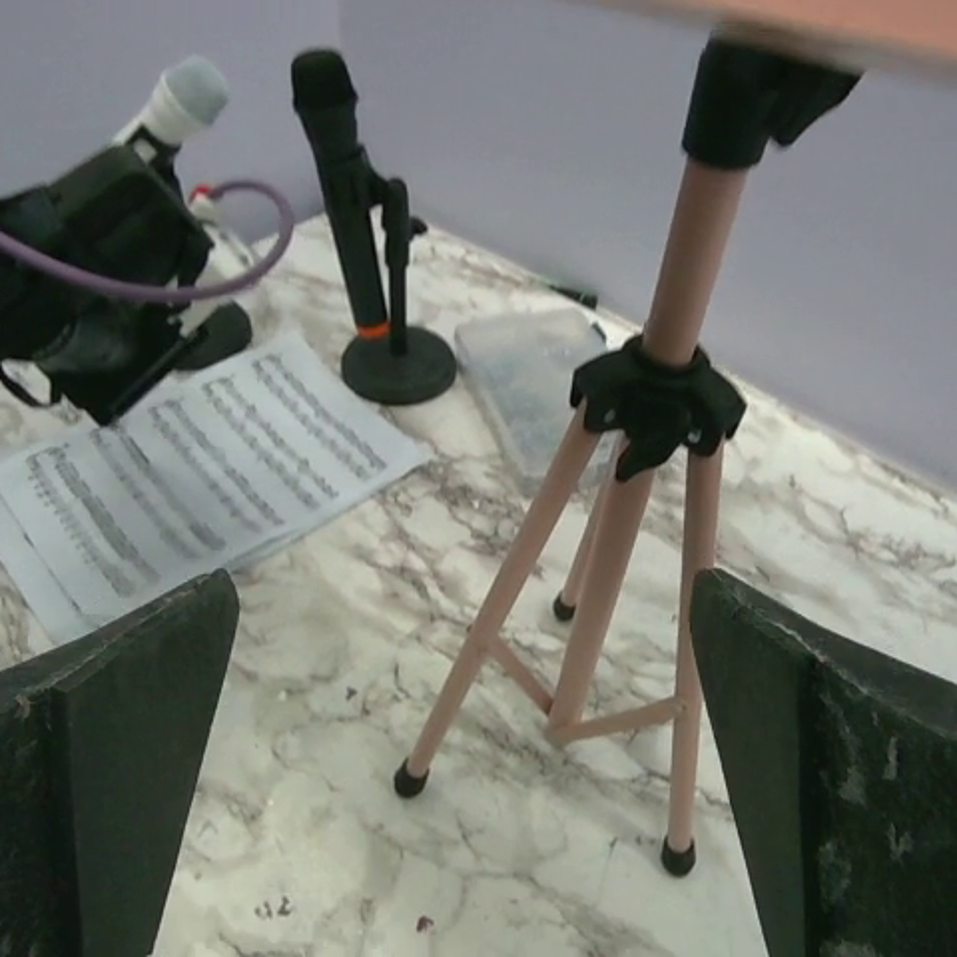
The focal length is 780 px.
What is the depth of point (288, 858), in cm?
45.5
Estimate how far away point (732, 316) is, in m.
0.776
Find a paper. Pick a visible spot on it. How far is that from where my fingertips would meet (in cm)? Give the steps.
Where the fingertips would meet: at (457, 587), depth ≈ 14.9 cm
Paper: at (254, 453), depth ≈ 67.7 cm
Ahead = object depth - fingertip depth = 67.7 - 14.9 = 52.8 cm
Right of the fingertips ≈ -19.7 cm
Down from the fingertips ≈ -4.6 cm
Total distance = sqrt(ahead^2 + right^2 + down^2) = sqrt(52.8^2 + (-19.7)^2 + (-4.6)^2) = 56.5 cm
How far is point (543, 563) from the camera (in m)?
0.619
